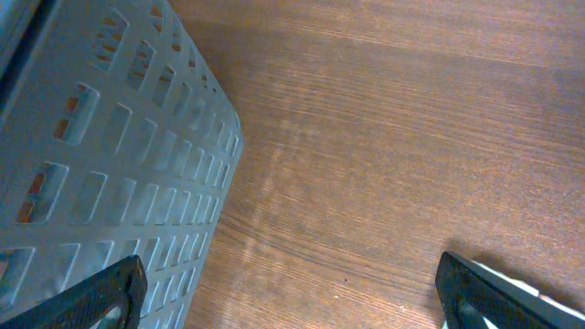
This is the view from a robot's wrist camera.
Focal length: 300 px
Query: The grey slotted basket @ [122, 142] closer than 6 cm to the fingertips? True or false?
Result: false
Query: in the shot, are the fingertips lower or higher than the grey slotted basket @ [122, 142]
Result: lower
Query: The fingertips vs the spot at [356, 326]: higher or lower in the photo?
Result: higher
